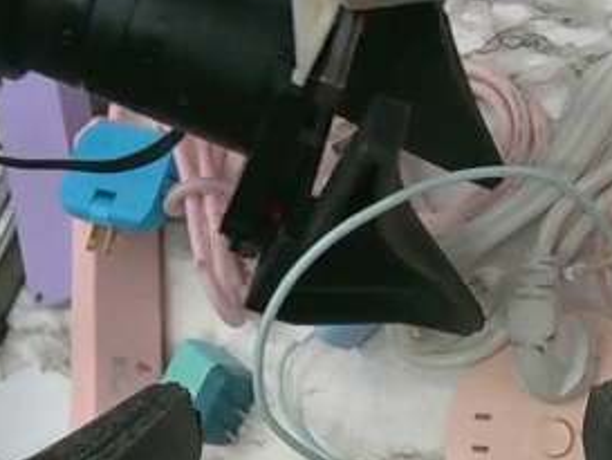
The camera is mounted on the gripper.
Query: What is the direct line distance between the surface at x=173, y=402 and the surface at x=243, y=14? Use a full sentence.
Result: Measured in 3D, the distance from the surface at x=173, y=402 to the surface at x=243, y=14 is 15.1 centimetres.
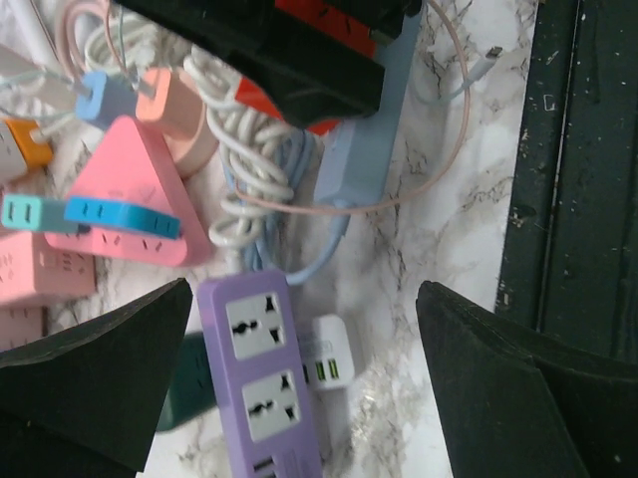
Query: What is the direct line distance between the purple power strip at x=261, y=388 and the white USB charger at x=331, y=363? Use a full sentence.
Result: Measured in 3D, the distance from the purple power strip at x=261, y=388 to the white USB charger at x=331, y=363 is 6.2 centimetres.
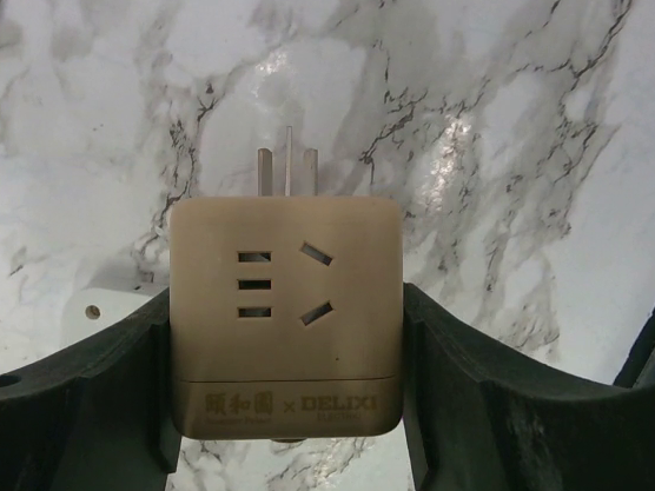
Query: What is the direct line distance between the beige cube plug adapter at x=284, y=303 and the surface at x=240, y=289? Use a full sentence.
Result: Measured in 3D, the distance from the beige cube plug adapter at x=284, y=303 to the surface at x=240, y=289 is 1.0 centimetres.
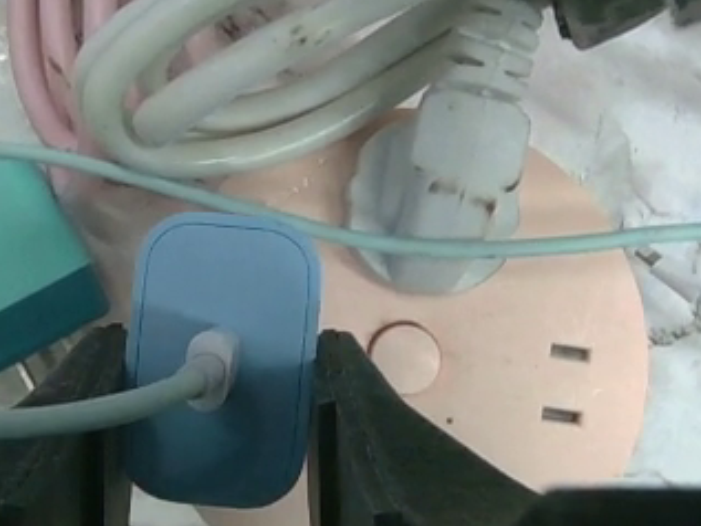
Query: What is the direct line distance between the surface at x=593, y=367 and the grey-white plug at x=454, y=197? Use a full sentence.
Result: Measured in 3D, the distance from the surface at x=593, y=367 to the grey-white plug at x=454, y=197 is 5.8 centimetres.
